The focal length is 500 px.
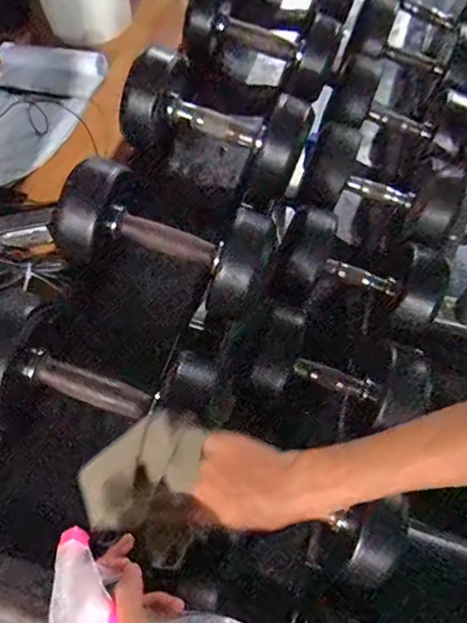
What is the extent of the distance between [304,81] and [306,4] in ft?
0.907

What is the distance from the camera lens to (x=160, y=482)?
410 millimetres

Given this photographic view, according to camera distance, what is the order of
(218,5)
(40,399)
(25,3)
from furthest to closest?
(25,3) > (218,5) > (40,399)

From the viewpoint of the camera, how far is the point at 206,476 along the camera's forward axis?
41.1 centimetres

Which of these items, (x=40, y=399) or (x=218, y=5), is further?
(x=218, y=5)

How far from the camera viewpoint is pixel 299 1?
1016mm

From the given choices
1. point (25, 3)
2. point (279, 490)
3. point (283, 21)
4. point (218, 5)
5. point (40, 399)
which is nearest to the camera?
point (279, 490)

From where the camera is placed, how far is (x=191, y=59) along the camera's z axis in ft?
2.801

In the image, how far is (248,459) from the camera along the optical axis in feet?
1.360

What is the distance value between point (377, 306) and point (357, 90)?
576 mm

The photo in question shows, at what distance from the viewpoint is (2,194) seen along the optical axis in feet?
2.675

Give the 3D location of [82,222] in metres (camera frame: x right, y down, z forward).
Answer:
(-0.174, -0.101, 0.569)

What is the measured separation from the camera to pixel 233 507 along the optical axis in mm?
405

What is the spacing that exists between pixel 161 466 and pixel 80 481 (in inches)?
2.73

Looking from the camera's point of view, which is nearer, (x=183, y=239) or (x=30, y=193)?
(x=183, y=239)

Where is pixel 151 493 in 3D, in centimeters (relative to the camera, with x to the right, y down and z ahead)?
(-7.0, 15.4, 40.9)

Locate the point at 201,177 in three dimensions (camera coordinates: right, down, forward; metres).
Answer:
(-0.048, -0.195, 0.740)

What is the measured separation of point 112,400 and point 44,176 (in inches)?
19.42

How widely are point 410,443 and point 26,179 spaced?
0.729 metres

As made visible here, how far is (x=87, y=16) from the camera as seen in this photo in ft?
3.151

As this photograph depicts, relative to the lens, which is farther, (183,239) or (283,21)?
(283,21)

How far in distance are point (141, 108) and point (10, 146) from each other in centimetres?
35.4

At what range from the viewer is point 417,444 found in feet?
1.275
